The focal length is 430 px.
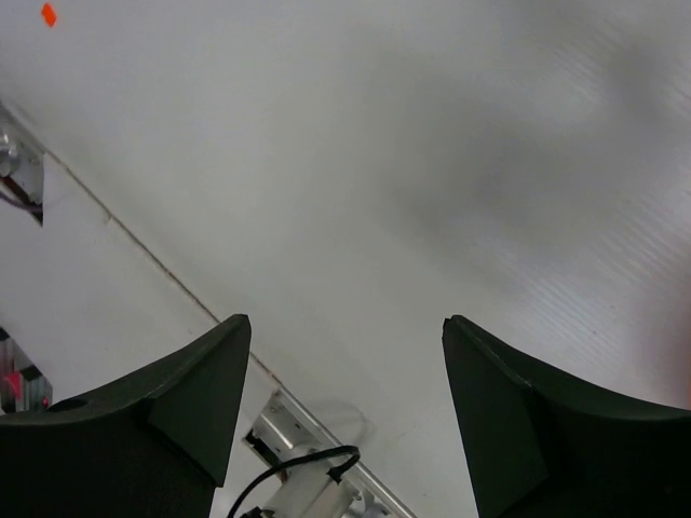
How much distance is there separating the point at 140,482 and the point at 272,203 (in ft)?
1.00

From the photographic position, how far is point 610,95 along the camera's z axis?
0.22 metres

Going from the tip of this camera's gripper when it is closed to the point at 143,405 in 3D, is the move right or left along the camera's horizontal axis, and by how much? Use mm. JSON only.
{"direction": "left", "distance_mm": 35}

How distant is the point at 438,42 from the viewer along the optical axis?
0.25 meters

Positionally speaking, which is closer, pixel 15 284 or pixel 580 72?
pixel 580 72

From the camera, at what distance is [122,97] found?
412 mm

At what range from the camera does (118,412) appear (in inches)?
2.71

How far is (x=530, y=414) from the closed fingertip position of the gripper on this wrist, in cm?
7.9

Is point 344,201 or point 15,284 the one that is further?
point 15,284

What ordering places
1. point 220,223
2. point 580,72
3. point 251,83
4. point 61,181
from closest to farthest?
point 580,72 < point 251,83 < point 220,223 < point 61,181

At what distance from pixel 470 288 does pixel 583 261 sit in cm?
7.4

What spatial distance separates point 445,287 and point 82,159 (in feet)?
1.46

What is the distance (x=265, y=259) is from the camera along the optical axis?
39.1cm

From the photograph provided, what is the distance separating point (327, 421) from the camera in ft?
1.40

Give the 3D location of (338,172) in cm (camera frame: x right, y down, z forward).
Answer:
(-1.1, -6.9, 31.6)

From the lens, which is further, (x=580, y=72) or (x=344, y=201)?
(x=344, y=201)

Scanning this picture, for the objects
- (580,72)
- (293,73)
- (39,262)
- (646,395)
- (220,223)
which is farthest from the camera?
(39,262)

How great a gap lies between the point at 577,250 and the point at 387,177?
130mm

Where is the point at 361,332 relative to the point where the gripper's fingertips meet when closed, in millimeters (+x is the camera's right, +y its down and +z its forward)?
(9, 37, 213)

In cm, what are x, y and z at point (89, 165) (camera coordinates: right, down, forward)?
(-30.5, -11.4, 48.6)

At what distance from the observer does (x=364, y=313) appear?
0.35 meters

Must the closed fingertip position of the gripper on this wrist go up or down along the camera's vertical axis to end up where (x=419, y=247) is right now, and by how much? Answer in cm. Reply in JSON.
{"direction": "up", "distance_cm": 3.3}

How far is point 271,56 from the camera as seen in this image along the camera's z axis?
31.1 cm

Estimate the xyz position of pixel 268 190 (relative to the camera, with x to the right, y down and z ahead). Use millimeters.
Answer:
(-72, -62, 358)

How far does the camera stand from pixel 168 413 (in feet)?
0.27

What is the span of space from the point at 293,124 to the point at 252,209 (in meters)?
0.09

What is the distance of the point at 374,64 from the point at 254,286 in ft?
0.76
